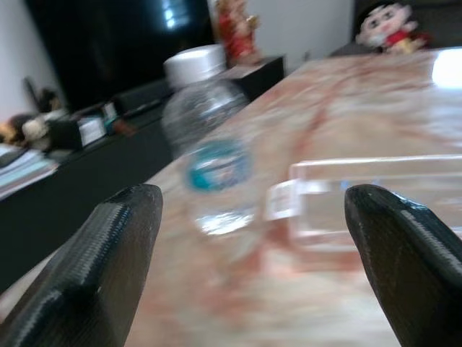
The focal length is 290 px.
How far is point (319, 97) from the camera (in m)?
0.482
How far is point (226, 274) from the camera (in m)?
0.192
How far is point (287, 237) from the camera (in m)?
0.211
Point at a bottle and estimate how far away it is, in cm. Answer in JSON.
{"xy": [219, 166], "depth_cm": 20.0}
